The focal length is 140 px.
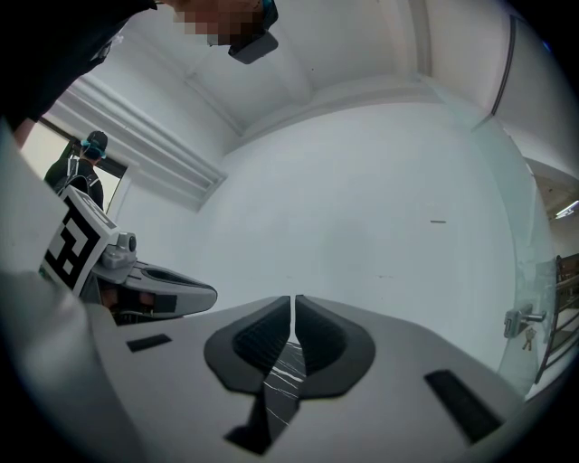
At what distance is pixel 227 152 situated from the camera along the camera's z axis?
1872 mm

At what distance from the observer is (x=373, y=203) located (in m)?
0.661

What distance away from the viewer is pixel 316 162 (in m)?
0.921

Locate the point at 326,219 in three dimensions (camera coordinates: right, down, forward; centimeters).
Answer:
(19.7, -6.0, 76.6)

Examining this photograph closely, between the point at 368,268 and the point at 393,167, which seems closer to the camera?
the point at 368,268

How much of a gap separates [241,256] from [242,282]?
19.8 centimetres

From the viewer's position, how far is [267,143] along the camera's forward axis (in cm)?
132.6

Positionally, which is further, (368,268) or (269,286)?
(269,286)

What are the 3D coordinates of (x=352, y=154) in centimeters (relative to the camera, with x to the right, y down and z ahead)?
(40.5, -50.6, 80.2)

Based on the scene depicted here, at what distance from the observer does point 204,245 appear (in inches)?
51.43

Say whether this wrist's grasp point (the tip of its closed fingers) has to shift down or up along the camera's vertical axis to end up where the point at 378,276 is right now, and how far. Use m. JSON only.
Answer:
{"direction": "down", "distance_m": 0.163}

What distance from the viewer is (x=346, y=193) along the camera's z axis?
2.463ft

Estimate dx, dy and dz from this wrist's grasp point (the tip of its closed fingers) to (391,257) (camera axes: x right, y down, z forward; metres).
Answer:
(0.471, 0.076, 0.442)

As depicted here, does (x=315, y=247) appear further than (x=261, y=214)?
No

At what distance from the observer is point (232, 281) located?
965mm

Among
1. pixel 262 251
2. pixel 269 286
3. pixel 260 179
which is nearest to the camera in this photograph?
pixel 269 286

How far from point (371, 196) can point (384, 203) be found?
77mm

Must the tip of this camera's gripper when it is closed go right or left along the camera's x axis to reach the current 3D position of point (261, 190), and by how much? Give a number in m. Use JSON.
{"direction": "left", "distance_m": 0.252}

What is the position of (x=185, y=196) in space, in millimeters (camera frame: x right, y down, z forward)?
(-1389, -434, 1507)

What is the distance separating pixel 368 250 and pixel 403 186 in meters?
0.401

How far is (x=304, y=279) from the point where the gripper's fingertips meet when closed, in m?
0.658

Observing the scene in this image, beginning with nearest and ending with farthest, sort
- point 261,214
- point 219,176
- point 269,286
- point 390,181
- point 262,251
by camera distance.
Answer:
point 390,181, point 269,286, point 262,251, point 261,214, point 219,176

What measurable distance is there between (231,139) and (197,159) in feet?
3.425

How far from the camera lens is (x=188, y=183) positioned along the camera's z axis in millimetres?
1498

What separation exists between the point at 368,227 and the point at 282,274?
1.790 ft

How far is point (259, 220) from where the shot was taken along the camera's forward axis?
1.013 meters

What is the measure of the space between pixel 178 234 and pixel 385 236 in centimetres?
206.7
